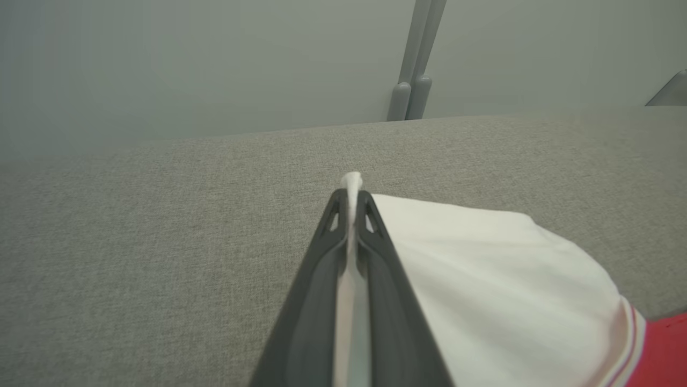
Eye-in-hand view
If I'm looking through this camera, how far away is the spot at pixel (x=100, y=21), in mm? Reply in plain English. The spot at pixel (x=100, y=21) lies at roughly 327 mm from the camera.
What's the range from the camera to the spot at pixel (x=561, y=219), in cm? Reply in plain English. In this image, the depth of the spot at pixel (x=561, y=219) is roughly 17.3 cm.
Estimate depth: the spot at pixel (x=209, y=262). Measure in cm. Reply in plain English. The range from the camera to the spot at pixel (x=209, y=262) is 14.3 cm.
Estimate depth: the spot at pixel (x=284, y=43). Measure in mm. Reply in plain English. Along the camera's viewing axis, the spot at pixel (x=284, y=43) is 407 mm out.
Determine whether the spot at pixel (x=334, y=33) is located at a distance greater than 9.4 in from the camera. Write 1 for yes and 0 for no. 1
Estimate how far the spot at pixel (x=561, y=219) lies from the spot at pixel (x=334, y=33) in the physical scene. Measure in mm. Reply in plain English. The estimated distance from the spot at pixel (x=561, y=219) to the spot at pixel (x=334, y=33) is 387 mm.
